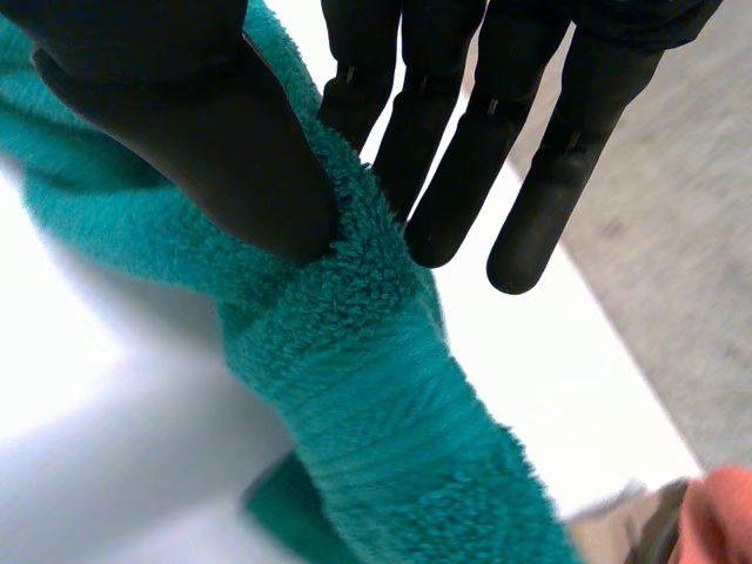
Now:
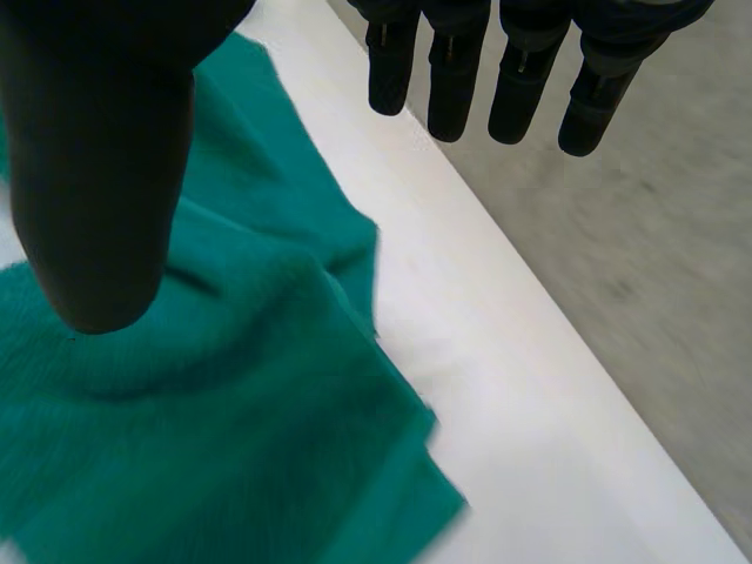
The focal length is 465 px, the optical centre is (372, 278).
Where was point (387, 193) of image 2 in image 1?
hidden
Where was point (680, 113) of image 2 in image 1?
[686, 70]
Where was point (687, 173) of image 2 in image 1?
[684, 127]
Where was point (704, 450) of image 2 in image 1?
[667, 364]
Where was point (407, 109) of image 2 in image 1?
hidden
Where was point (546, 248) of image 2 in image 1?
hidden
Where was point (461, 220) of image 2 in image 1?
hidden
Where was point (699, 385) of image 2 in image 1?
[670, 312]
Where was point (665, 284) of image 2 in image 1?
[652, 226]
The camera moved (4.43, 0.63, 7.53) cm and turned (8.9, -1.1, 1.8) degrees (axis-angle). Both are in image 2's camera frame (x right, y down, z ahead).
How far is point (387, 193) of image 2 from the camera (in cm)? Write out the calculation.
In image 1: hidden, so can't triangulate
Estimated depth ≈ 49.1 cm
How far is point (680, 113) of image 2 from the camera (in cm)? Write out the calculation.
In image 1: (686, 70)
Lens distortion: small
Without the rotation = (686, 70) rotated by (-8.9, 1.1, -1.8) degrees = (676, 140)
Disparity in y = 140 - 113 = 27 px
Pixels from centre = 140 - 278 = -138 px
Depth = (focal length × move down - pixels from centre × move ahead) / disparity = (465 × 0.63 - (-138) × 7.53) / 27 = (292.95 - (-1039.14)) / 27 = 1332.09 / 27 = 49.3 cm
